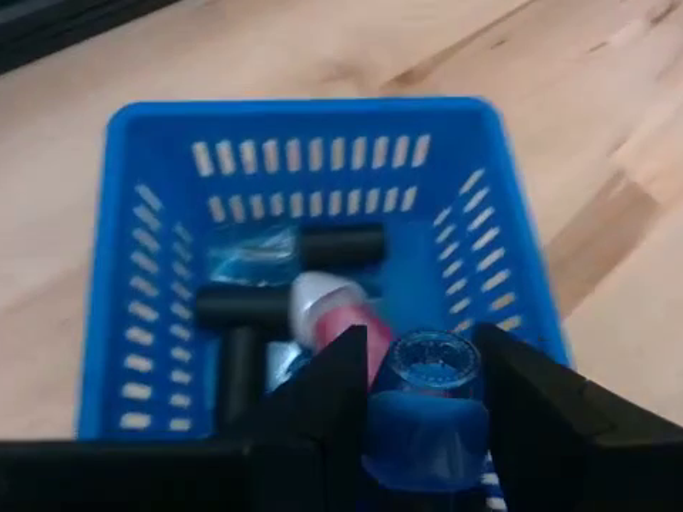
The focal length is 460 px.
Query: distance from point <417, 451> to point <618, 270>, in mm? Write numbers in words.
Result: One hundred fifty millimetres.
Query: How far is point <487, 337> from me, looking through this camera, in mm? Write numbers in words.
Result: Ninety-five millimetres.
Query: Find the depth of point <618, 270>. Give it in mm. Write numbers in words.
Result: One hundred eighty-five millimetres.
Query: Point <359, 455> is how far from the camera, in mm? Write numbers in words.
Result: Eighty-seven millimetres.
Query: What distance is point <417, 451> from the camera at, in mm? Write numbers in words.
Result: Eighty millimetres.
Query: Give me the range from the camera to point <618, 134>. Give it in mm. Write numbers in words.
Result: Two hundred fourteen millimetres.
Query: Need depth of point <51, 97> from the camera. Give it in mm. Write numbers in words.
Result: Two hundred two millimetres.
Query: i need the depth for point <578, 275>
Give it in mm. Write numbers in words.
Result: One hundred eighty-four millimetres.
